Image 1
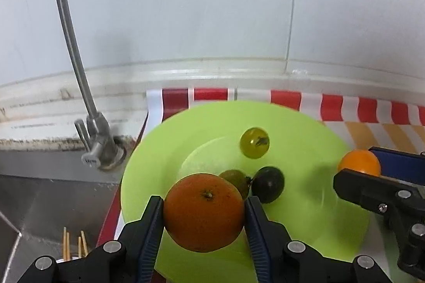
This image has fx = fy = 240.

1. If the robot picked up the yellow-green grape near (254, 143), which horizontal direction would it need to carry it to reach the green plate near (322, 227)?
right
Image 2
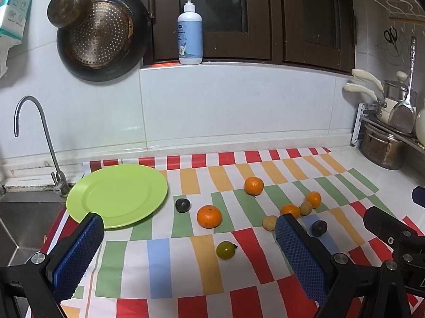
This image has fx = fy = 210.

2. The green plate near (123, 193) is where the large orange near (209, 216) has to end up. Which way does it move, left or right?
left
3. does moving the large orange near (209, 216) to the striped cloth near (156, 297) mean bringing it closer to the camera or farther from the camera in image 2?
closer
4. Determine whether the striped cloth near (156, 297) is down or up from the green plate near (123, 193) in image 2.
down
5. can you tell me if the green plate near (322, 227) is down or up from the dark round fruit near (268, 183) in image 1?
down
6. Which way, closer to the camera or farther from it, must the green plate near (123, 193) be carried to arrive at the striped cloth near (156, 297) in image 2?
closer
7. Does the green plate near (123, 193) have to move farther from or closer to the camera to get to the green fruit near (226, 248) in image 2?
closer
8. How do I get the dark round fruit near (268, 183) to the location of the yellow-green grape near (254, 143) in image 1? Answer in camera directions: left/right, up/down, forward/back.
left 0.4 cm, up 3.2 cm and forward 3.7 cm
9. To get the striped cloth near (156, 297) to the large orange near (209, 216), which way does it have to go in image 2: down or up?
up
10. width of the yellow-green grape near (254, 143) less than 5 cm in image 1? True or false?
true
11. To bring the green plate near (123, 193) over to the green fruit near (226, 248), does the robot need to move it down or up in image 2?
down
